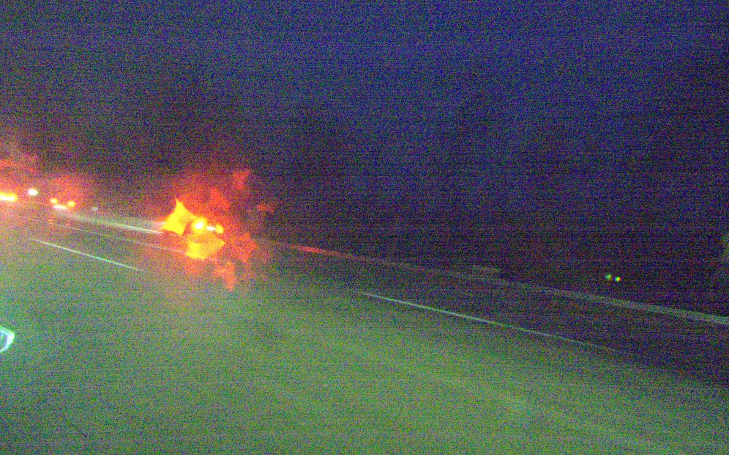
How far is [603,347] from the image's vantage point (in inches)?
294

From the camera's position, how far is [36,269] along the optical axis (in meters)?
7.51

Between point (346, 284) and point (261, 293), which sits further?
point (346, 284)

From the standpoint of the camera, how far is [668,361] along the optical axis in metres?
6.88

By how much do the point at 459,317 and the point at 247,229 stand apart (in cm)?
3708

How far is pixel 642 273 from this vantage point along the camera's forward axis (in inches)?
1380

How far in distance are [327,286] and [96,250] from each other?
6.88 metres

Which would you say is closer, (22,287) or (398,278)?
(22,287)

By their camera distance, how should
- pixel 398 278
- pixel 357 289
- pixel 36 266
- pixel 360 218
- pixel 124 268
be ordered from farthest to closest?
1. pixel 360 218
2. pixel 398 278
3. pixel 357 289
4. pixel 124 268
5. pixel 36 266

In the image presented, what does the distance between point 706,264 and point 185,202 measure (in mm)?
50141

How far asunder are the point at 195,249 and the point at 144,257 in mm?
2864

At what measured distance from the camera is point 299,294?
8.66m

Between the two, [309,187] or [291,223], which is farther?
[309,187]

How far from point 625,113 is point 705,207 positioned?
34611 millimetres

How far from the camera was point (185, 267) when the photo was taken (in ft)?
33.5

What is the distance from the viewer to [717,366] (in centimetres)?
722

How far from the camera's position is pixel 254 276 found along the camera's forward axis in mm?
10464

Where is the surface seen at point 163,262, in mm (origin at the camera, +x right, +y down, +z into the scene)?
(-5861, 685, 10849)

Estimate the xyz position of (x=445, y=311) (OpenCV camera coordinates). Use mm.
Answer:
(1944, 1747, 9167)

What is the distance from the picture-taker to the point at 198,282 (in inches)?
332

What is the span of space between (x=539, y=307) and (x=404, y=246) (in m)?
41.1

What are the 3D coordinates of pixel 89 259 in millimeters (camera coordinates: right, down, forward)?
(-7122, 535, 9631)

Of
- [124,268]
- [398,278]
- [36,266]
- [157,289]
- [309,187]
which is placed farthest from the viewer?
[309,187]
